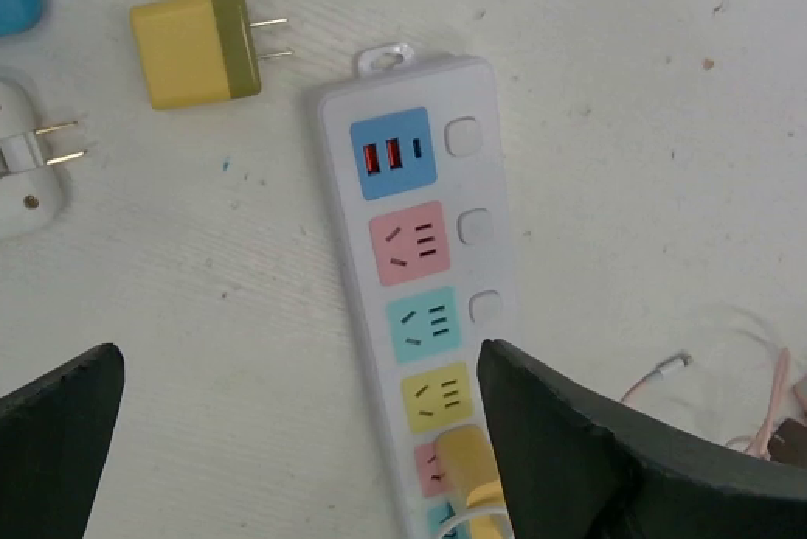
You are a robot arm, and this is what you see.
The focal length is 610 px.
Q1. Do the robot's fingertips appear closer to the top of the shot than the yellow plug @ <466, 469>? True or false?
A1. true

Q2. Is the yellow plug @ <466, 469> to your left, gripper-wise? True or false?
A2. false

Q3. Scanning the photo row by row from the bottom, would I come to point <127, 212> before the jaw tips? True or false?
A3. false

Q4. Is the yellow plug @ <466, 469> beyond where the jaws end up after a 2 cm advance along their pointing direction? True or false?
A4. true

